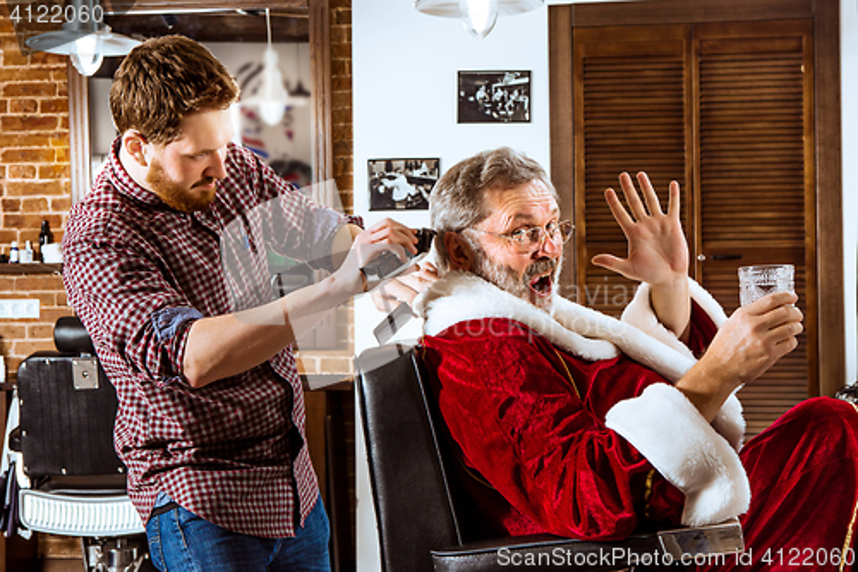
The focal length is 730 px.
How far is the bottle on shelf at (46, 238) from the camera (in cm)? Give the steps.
Endpoints: (43, 220), (43, 262)
Real size: about 20.4 cm
Size in pixels = 262 - 220 = 42 px
Depth = focal length * real size / size in pixels = 730 * 20.4 / 42 = 354.6 cm
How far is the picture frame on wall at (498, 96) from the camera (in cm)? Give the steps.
Endpoints: (457, 96), (531, 96)
Real size: about 33.0 cm
Size in pixels = 531 - 457 = 74 px
Depth = focal length * real size / size in pixels = 730 * 33.0 / 74 = 325.5 cm
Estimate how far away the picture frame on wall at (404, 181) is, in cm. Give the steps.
Endpoints: (368, 176), (439, 176)
Real size: about 31.9 cm
Size in pixels = 439 - 368 = 71 px
Depth = focal length * real size / size in pixels = 730 * 31.9 / 71 = 328.0 cm
